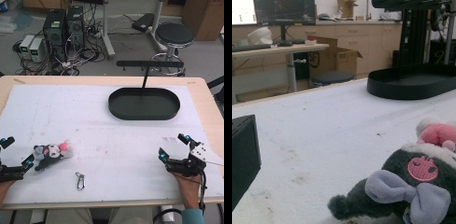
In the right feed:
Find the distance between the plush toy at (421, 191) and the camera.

12.9 centimetres

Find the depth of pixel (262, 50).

143.1 centimetres

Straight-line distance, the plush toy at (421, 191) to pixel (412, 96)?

31.5 centimetres

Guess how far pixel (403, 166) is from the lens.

14.9 centimetres

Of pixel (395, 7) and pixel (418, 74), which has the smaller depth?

pixel (395, 7)

